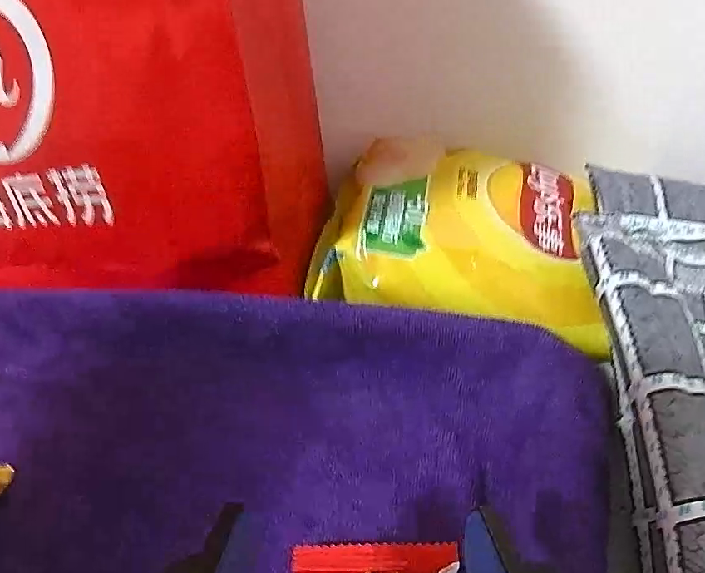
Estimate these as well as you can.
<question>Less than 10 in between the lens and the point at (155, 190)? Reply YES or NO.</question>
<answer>YES</answer>
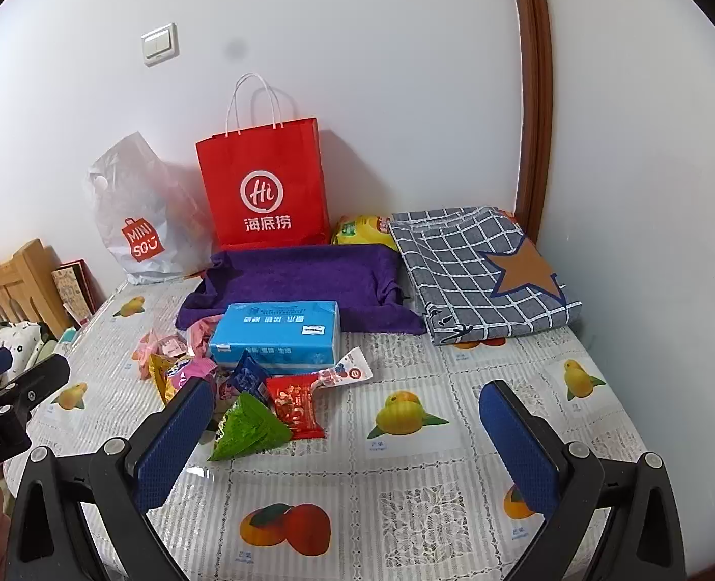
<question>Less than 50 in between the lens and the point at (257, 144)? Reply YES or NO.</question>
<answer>YES</answer>
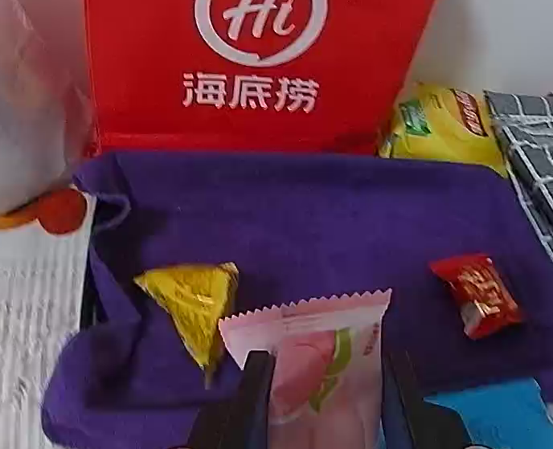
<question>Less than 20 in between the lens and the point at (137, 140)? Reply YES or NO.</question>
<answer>YES</answer>
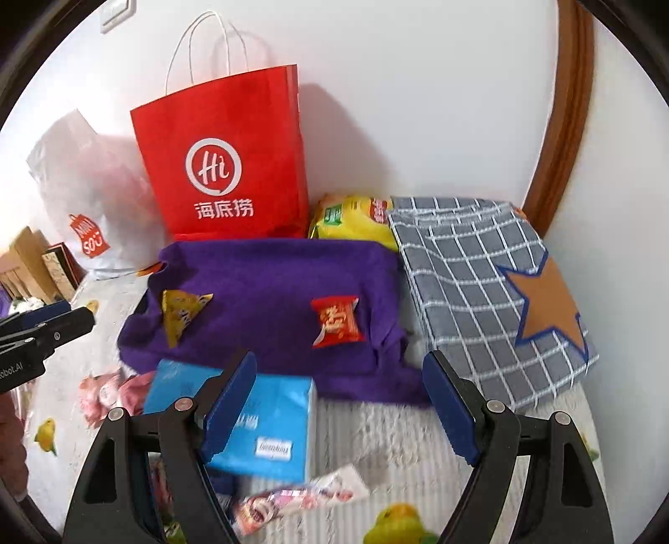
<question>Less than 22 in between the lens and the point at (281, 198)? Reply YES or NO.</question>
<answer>YES</answer>
